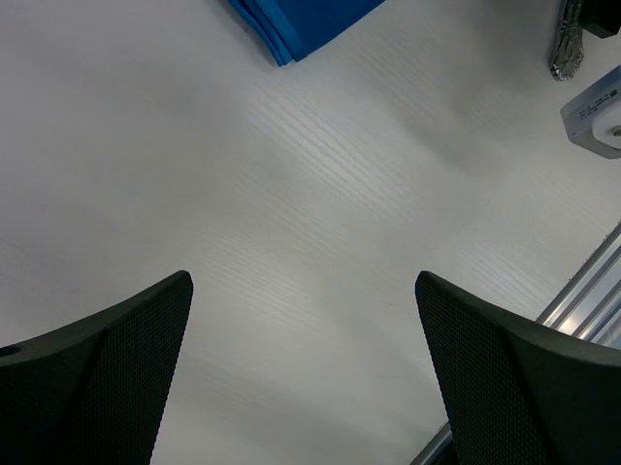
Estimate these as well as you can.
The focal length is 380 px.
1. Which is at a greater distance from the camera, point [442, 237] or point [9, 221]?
point [442, 237]
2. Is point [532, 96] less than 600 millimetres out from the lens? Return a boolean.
true
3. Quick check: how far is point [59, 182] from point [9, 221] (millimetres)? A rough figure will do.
43 millimetres
